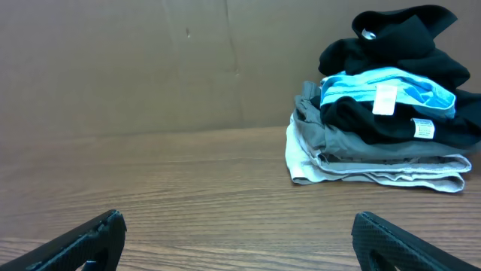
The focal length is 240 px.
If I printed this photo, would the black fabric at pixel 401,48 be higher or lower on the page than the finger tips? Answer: Higher
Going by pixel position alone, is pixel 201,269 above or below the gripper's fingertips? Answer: Below
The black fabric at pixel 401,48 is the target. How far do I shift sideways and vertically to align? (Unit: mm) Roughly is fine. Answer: 255 mm right / 36 mm up
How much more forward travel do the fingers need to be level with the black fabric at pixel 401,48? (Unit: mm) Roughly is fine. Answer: About 333 mm
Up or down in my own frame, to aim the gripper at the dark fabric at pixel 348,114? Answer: Down
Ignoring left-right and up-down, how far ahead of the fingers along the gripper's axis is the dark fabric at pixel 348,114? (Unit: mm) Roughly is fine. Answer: About 281 mm
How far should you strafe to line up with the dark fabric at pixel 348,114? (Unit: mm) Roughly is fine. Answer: 167 mm right
